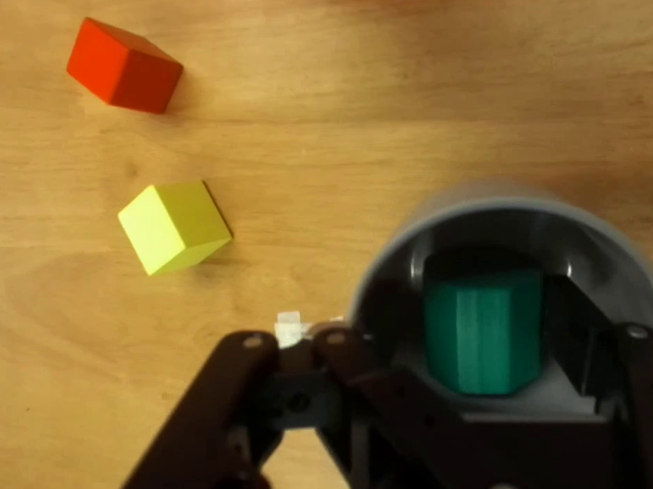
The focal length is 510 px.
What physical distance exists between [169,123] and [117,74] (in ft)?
0.120

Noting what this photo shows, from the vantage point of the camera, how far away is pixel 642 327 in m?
0.120

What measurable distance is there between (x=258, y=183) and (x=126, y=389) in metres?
0.148

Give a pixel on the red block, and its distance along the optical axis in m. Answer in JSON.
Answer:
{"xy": [127, 66], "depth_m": 0.236}

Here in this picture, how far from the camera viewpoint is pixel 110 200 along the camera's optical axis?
292 mm

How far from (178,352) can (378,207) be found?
5.47 inches

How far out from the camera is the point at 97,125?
0.959ft

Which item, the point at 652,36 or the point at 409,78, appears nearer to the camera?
the point at 652,36

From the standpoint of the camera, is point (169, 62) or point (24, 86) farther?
point (24, 86)

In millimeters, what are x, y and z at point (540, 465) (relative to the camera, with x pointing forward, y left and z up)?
(81, -35, -37)

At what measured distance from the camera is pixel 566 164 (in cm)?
18.0

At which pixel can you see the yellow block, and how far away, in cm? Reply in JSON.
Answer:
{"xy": [175, 227], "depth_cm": 23.4}

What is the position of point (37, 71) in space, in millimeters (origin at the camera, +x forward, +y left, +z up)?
(311, 164, 100)

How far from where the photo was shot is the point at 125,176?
28.6cm

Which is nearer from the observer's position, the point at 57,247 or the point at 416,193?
the point at 416,193

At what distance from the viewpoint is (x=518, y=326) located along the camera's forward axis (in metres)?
0.150

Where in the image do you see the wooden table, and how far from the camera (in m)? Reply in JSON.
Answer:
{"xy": [318, 147], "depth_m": 0.228}

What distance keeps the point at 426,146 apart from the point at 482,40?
0.045 m

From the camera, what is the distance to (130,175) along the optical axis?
0.284m

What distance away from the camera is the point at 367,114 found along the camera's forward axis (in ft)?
0.707

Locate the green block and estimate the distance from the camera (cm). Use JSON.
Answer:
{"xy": [483, 333], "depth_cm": 14.9}
